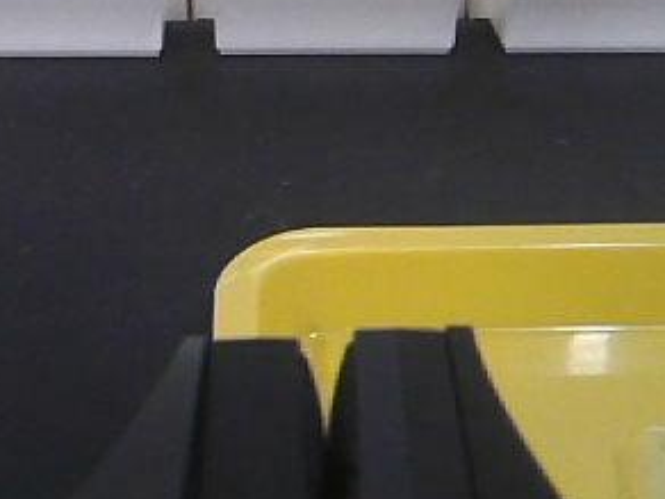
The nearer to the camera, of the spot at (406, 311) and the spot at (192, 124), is the spot at (406, 311).
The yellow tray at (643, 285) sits 15.7 inches from the camera.
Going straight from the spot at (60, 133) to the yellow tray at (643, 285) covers 10.6 inches.
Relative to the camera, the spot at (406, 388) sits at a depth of 4.0 inches.
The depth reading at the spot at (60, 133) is 20.2 inches.
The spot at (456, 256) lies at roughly 15.3 inches from the camera.
